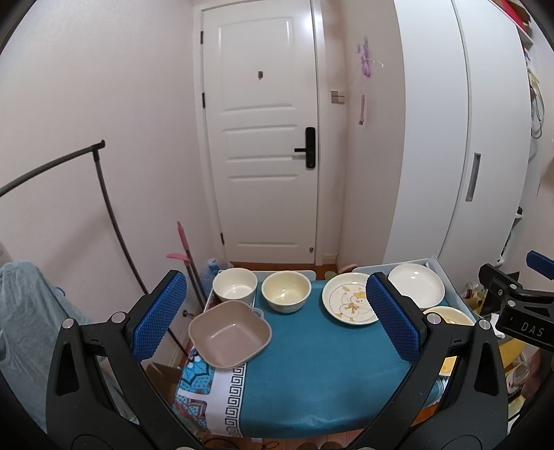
Find which of the surface at (417, 267) and the surface at (261, 90) lies farther from the camera.
the surface at (261, 90)
Please tell me the depth of the surface at (436, 95) as seen from the camera. No need to be exact. Don't use digits.
forty-five centimetres
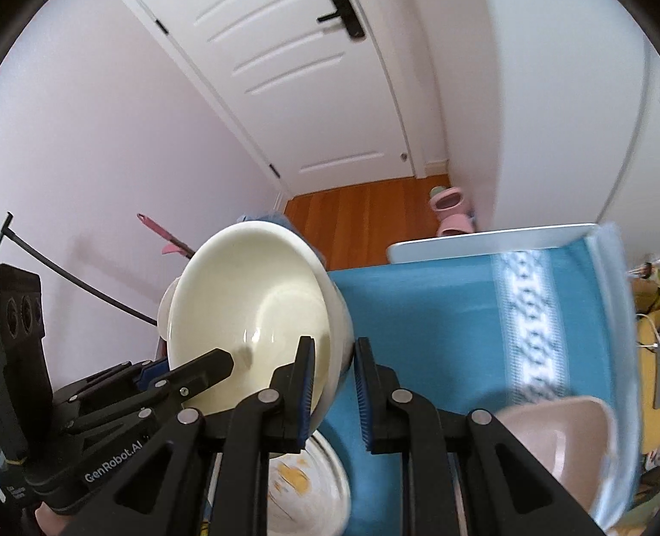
Find which of the surface at (238, 123) and the surface at (444, 306) lies farther from the camera.
the surface at (238, 123)
Please tell me the depth of the surface at (392, 121) as seen from the camera. No need to be exact. Don't use digits.
one hundred two centimetres
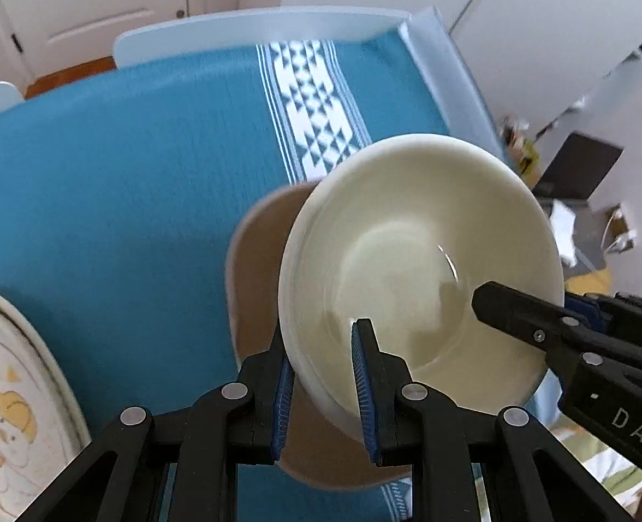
Find which of the surface at (287, 85) and the surface at (340, 312) lies farther from the camera.
the surface at (287, 85)
Please tell me the depth of the surface at (397, 218) as seen from the camera. No need to be exact. Don't use digits.
fifteen centimetres
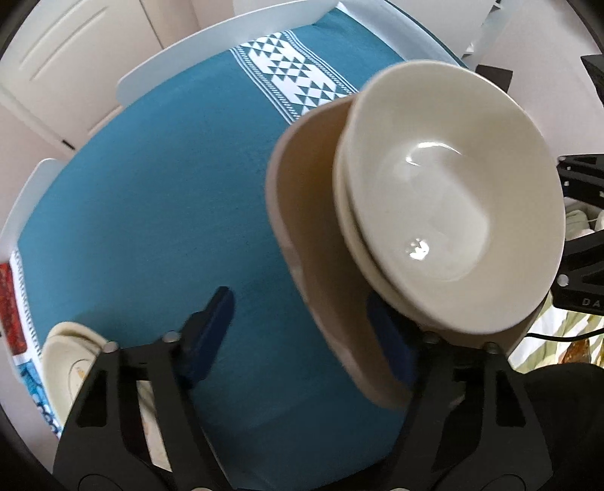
Find which of the surface at (285, 430) and the surface at (437, 348) lies farther from the camera.
the surface at (285, 430)
Please tell me the depth of the surface at (279, 415) as seen from the camera. No need to be exact. Don't use digits.
twelve centimetres
